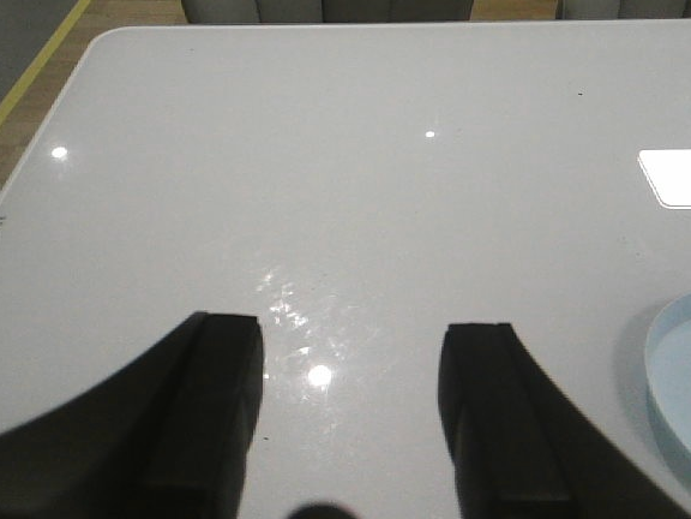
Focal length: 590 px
What's the camera depth reading for the surface at 377,389? In cm, please.
44.1
Range to the surface at 194,137? In cm, please.
65.0
What's the distance to the surface at 553,292 from the camera position? In cm, please.
49.6
Quick sanity check: the surface at 553,495 more than 4 cm out from the camera?
yep
Can you measure the surface at 586,433 to the surface at 377,389? In cm, please.
36.5
nearer the camera? the surface at 382,341 or the surface at 586,433
surface at 586,433
How far from the camera would you say the surface at 624,422 is? In cm, please.
42.1
Estimate, in the real 3D scene, the distance from the surface at 194,137 to the surface at 382,341. In cm, please.
33.4
